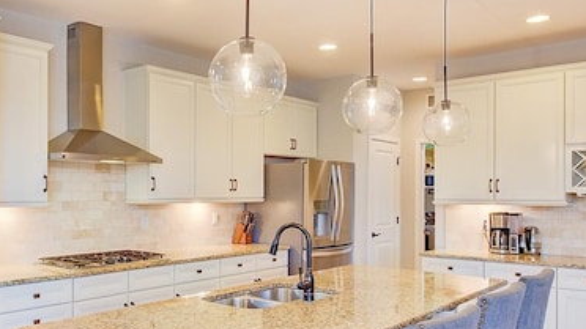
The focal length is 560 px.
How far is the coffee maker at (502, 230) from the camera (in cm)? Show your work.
Edge pixels: (504, 211), (504, 253)
Actual span ~ 36.7 cm
Apparent span = 253 - 211 = 42 px
Depth = focal length * actual span / apparent span = 560 * 36.7 / 42 = 489.3 cm
